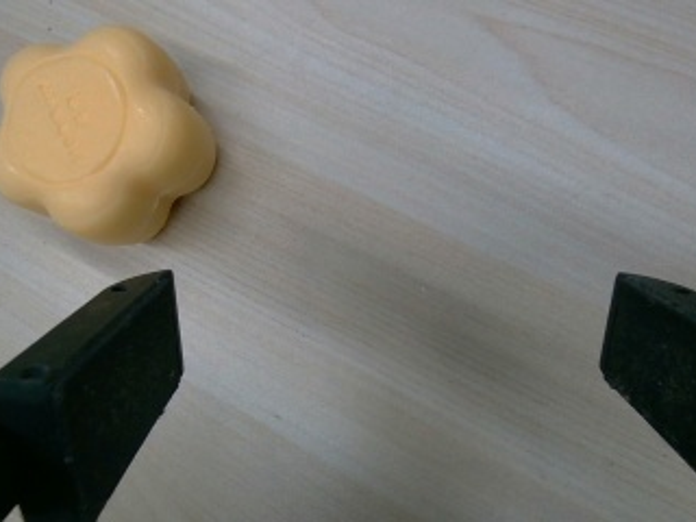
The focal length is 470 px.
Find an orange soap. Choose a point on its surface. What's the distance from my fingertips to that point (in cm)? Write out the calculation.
Where the fingertips would meet: pixel (386, 288), depth ≈ 11.2 cm
Orange soap: pixel (94, 131), depth ≈ 13.1 cm
Ahead = object depth - fingertip depth = 13.1 - 11.2 = 1.9 cm
Right of the fingertips ≈ -8.0 cm
Down from the fingertips ≈ -4.2 cm
Total distance = sqrt(ahead^2 + right^2 + down^2) = sqrt(1.9^2 + (-8.0)^2 + (-4.2)^2) = 9.2 cm
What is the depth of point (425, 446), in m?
0.143
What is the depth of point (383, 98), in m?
0.156
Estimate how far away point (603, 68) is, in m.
0.146
